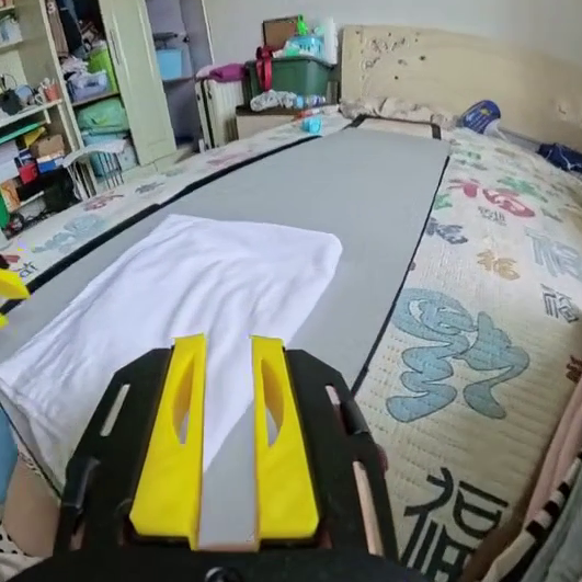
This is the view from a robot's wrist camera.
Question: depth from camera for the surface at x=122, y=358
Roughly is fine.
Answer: 314 mm

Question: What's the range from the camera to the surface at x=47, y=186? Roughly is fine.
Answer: 2488 mm

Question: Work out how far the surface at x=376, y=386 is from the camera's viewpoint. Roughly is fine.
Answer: 334 mm

